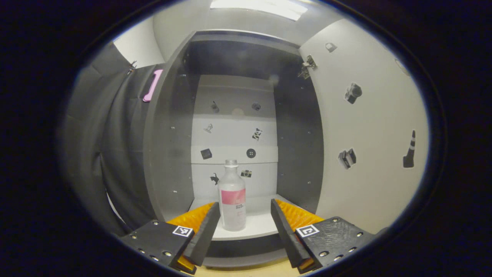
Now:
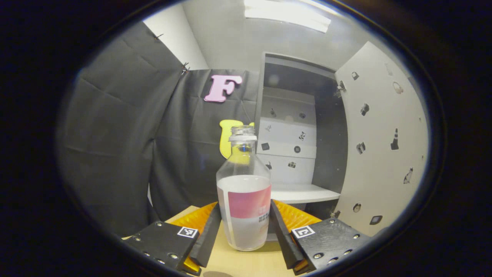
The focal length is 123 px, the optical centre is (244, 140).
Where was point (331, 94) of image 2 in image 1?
[294, 75]
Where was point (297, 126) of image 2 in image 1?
[250, 122]
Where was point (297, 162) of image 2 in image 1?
[253, 169]
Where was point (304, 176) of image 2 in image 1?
[264, 186]
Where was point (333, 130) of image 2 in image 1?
[300, 126]
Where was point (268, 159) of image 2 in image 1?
[213, 170]
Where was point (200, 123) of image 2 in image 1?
[138, 129]
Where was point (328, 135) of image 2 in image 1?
[293, 133]
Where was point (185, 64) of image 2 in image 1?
[133, 63]
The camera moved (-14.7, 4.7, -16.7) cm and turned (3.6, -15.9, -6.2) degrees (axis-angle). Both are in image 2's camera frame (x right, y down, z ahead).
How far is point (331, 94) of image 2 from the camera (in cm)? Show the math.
Match in image 1: (294, 75)
Lens distortion: too large to triangulate
Depth ≈ 50.8 cm
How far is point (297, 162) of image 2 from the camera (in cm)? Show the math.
Match in image 1: (253, 169)
Lens distortion: too large to triangulate
Depth ≈ 65.6 cm
